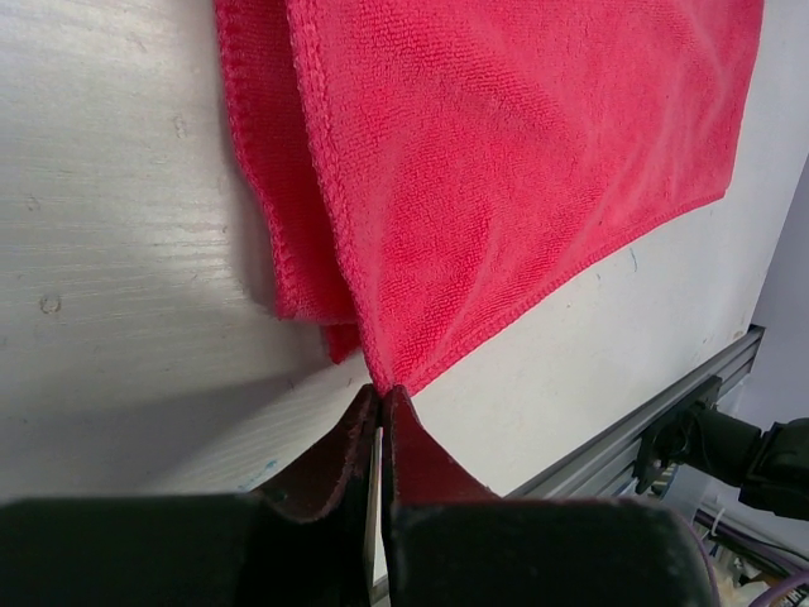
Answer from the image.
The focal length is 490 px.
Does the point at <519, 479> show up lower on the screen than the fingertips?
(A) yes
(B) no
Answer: (A)
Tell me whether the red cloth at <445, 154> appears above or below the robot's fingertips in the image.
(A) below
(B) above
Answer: (B)
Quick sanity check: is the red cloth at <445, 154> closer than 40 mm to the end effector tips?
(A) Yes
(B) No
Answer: (B)
